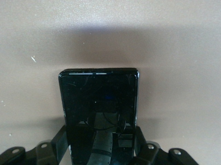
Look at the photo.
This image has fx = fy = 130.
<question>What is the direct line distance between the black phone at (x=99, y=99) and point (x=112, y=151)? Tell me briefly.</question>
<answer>The vector from the black phone at (x=99, y=99) to point (x=112, y=151) has a length of 6.2 cm.</answer>
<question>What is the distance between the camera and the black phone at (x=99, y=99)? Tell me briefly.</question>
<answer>In this image, the depth of the black phone at (x=99, y=99) is roughly 12.5 cm.</answer>
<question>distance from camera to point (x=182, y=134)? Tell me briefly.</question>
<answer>Along the camera's viewing axis, point (x=182, y=134) is 15.3 cm out.</answer>
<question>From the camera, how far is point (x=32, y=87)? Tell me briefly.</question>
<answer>The z-distance from the camera to point (x=32, y=87) is 13.0 cm.</answer>
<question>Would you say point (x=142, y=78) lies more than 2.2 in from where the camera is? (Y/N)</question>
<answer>Y</answer>
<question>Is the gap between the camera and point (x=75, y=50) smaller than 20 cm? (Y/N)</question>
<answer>Y</answer>
